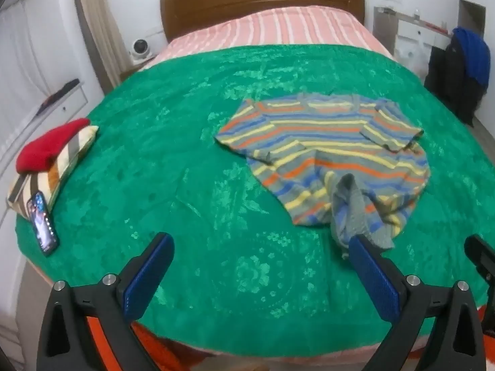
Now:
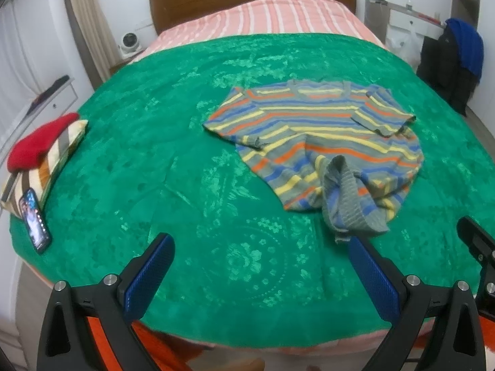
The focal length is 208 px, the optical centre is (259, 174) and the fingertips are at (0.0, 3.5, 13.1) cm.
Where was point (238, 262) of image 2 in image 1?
[247, 275]
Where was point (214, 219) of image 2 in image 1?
[224, 232]
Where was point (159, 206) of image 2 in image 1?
[169, 217]
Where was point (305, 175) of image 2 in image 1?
[314, 190]
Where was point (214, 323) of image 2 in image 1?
[220, 332]
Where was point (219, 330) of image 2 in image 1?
[225, 339]
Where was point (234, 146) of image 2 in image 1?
[244, 160]
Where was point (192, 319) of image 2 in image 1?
[199, 328]
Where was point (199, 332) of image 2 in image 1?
[204, 340]
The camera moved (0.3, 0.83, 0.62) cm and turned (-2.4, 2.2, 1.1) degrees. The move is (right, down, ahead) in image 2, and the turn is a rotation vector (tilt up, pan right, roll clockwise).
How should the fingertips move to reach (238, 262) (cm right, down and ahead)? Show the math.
In image 1: (247, 275)
Lens distortion: small
With the camera's turn undone = (247, 275) rotated by (2.4, -2.2, -1.1) degrees = (241, 265)
Parallax in x = 241 - 238 = 3 px, too small to triangulate
Depth by eye ~ 23.1 cm
Right of the camera ~ -2.5 cm
Down from the camera ~ 10.5 cm
From the fingertips = (right, down, depth) - fingertips = (-2.5, 10.5, 23.1) - (0.0, 3.5, 13.1) = (-2.5, 7.0, 10.0) cm
Between the fingers? no
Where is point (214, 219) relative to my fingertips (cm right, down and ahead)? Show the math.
In image 1: (224, 232)
Lens distortion: small
With the camera's turn undone = (224, 232) rotated by (2.4, -2.2, -1.1) degrees = (217, 224)
Parallax in y = 224 - 219 = 5 px, too small to triangulate
Depth by eye ~ 27.2 cm
Right of the camera ~ -6.2 cm
Down from the camera ~ 6.2 cm
From the fingertips = (right, down, depth) - fingertips = (-6.2, 6.2, 27.2) - (0.0, 3.5, 13.1) = (-6.2, 2.7, 14.1) cm
Between the fingers? no
